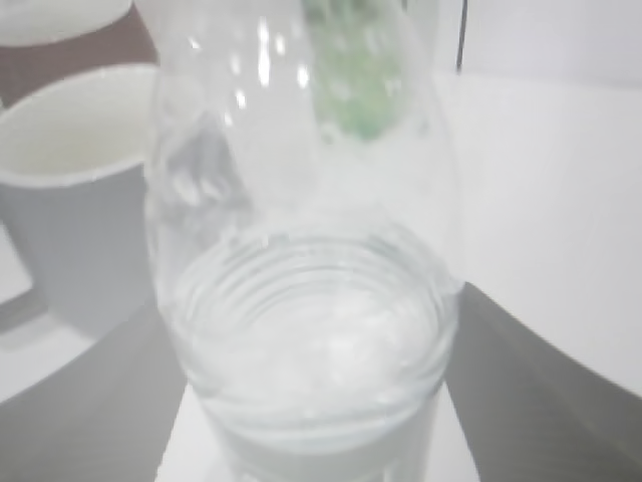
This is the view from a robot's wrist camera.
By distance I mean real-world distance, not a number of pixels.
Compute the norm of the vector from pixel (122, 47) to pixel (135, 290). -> 146mm or so.
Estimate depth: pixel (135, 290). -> Roughly 177mm from the viewpoint.
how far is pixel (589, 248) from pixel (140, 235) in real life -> It comes to 178mm.
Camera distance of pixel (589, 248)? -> Roughly 208mm.
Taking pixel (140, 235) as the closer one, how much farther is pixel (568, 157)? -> Approximately 94mm.
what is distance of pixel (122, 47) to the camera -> Depth: 258mm.
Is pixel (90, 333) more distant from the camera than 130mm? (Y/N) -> Y.
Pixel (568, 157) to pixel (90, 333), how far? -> 242mm or so.
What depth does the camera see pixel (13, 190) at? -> Looks like 143mm.
